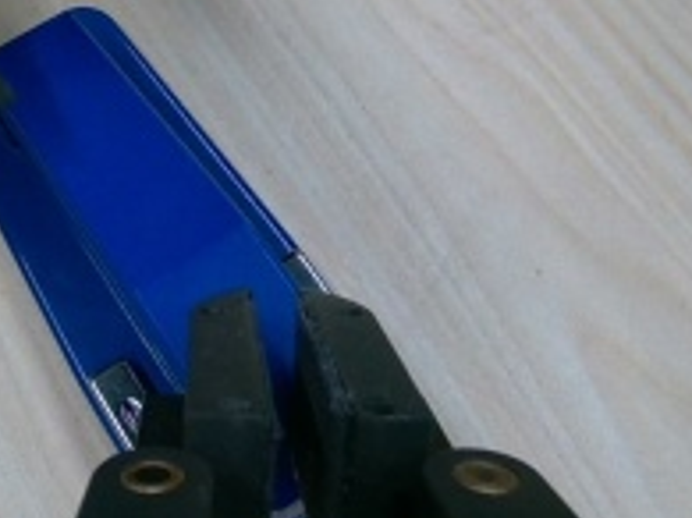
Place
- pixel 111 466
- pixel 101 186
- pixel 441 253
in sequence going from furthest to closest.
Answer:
pixel 441 253, pixel 101 186, pixel 111 466

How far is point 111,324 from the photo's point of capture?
0.156m

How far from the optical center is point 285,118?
196 mm

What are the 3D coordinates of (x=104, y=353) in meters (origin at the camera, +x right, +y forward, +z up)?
(-0.050, 0.155, -0.020)

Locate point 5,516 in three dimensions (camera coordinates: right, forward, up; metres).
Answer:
(-0.073, 0.154, -0.056)

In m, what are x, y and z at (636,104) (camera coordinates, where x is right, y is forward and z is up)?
(0.071, 0.210, 0.038)

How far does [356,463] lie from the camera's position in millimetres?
74

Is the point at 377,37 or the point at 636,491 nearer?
the point at 636,491

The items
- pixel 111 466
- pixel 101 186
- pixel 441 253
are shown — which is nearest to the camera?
pixel 111 466

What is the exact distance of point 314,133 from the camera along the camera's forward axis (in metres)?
0.195

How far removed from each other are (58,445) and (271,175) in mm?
81

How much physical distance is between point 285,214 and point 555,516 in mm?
128

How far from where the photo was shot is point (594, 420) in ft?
0.595

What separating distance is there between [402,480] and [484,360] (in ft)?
0.359

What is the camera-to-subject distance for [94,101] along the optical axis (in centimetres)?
17.1

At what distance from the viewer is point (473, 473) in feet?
0.240

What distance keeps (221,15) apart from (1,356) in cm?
10.4

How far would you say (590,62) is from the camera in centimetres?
21.3

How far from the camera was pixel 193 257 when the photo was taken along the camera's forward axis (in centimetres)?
15.3

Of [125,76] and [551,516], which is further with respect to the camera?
[125,76]

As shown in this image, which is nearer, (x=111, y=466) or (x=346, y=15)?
(x=111, y=466)
